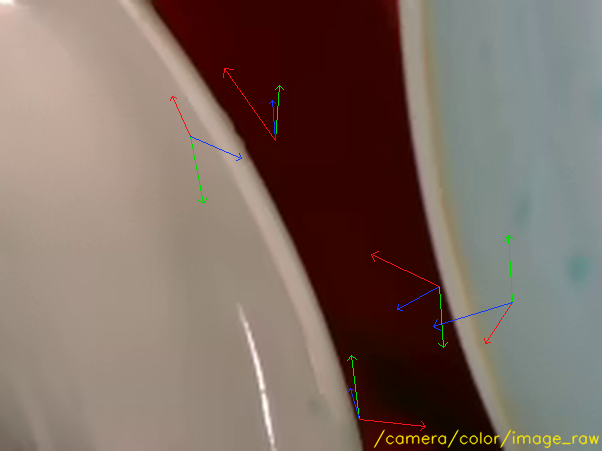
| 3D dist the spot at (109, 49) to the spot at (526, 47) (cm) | 4 |
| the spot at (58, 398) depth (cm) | 10 |
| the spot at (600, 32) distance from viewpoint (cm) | 8 |
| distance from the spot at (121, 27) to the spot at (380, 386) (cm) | 4 |
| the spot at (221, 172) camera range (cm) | 9 |
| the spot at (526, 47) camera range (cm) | 8 |
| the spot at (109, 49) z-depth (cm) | 9 |
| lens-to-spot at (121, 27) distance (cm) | 9 |
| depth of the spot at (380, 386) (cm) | 10 |
